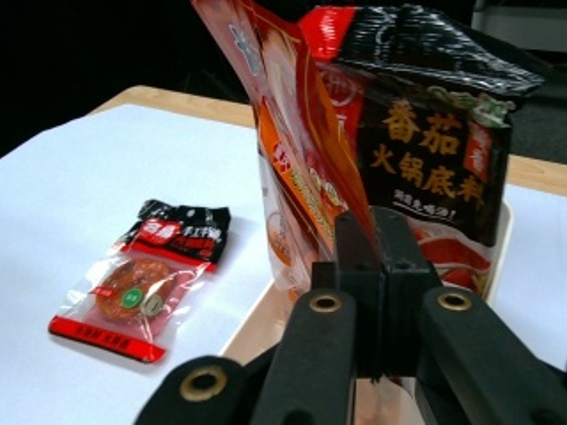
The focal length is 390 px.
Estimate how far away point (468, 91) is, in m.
0.15
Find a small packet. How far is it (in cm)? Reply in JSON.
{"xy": [119, 314], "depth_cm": 31.3}
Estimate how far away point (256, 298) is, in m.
0.33
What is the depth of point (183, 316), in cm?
32.4
